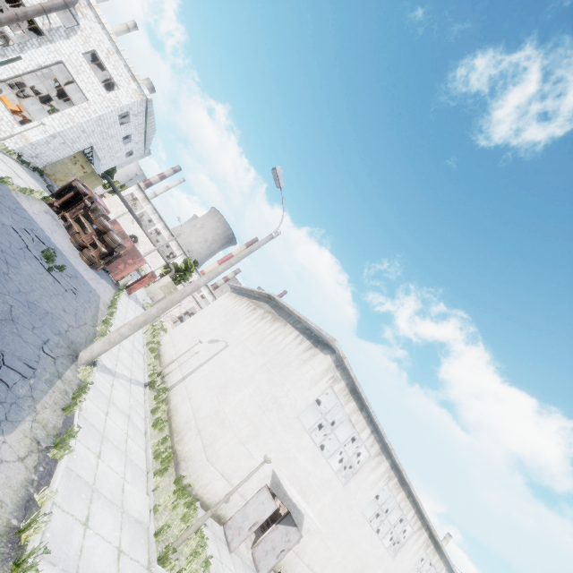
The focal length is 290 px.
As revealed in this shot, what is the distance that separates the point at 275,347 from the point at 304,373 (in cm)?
318

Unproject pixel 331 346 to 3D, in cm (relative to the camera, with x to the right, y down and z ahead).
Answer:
(206, 271, 1303)

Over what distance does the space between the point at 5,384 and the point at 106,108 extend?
2484 centimetres

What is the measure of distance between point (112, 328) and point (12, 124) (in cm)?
1789

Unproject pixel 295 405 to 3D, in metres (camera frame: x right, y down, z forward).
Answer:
(0.41, 5.11, 12.35)

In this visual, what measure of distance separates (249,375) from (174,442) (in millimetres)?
4259

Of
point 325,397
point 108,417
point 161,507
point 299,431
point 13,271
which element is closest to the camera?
point 161,507

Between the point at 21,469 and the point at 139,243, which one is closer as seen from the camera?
the point at 21,469

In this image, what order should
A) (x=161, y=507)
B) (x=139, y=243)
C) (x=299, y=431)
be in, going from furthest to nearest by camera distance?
1. (x=139, y=243)
2. (x=299, y=431)
3. (x=161, y=507)

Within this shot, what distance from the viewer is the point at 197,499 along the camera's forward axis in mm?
10008

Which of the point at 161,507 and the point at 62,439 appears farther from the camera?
the point at 161,507

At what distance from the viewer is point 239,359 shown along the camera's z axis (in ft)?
52.2

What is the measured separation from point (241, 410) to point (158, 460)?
348 centimetres

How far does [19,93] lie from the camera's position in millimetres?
53281

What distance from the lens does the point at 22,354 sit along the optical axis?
7453 mm

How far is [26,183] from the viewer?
20.1 metres

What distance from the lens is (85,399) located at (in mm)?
8258

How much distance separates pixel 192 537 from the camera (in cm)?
870

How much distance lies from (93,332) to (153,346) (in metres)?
9.34

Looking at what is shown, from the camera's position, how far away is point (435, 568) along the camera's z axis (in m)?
20.1

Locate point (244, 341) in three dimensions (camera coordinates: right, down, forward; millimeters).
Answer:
(-2520, 3333, 17344)

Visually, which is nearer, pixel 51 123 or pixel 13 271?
pixel 13 271

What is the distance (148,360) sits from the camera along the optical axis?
60.2 feet
